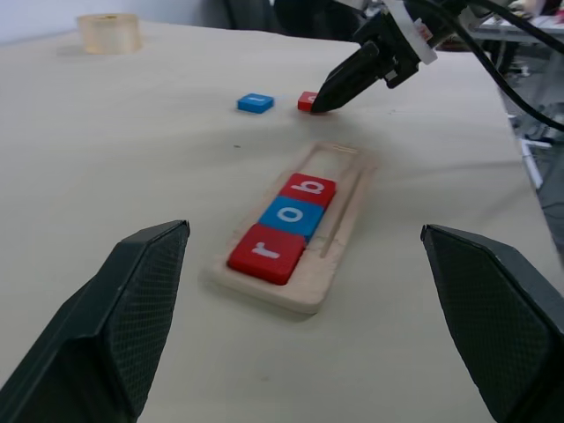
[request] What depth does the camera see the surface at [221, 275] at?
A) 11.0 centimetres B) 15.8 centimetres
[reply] B
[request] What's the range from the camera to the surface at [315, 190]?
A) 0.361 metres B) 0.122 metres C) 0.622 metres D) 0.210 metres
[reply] D
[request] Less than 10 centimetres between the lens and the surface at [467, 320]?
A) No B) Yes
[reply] B
